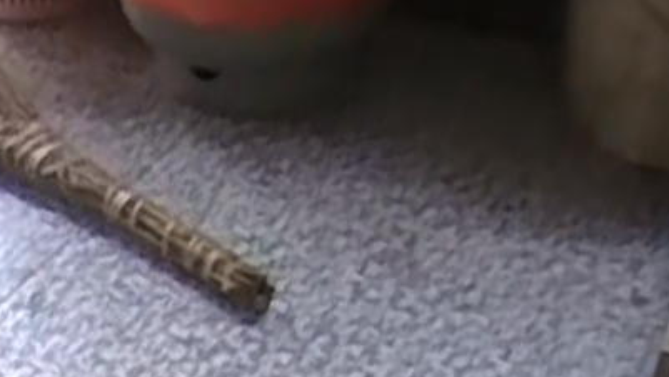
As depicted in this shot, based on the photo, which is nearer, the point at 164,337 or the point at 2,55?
the point at 164,337

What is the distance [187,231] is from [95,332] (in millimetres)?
132

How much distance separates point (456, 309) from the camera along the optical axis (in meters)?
1.12

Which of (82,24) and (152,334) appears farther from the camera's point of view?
(82,24)

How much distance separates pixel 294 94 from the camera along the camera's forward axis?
140.8 centimetres

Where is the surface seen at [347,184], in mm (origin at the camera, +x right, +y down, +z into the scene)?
(13, -4, 1300)

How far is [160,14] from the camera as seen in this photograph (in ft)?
4.45

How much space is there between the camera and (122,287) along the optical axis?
1144 millimetres

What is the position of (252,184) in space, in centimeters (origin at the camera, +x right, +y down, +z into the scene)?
(-8.3, -0.4, 128.9)

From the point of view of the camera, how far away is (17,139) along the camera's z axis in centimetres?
127.9

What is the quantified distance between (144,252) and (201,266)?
8.6 centimetres

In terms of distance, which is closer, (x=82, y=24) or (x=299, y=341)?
(x=299, y=341)

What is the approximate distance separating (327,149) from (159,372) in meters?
0.40

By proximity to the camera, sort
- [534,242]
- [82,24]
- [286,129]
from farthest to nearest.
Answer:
[82,24], [286,129], [534,242]

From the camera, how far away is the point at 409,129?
1441 millimetres

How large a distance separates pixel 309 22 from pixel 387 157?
6.44 inches

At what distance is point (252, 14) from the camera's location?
4.391 feet

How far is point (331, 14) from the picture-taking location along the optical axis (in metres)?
1.32

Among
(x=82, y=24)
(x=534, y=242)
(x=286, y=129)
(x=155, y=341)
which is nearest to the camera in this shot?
(x=155, y=341)

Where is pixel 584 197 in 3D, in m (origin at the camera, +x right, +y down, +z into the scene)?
(0.251, 0.009, 1.289)

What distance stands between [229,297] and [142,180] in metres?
0.22

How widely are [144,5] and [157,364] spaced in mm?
464

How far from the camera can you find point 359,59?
4.486 feet
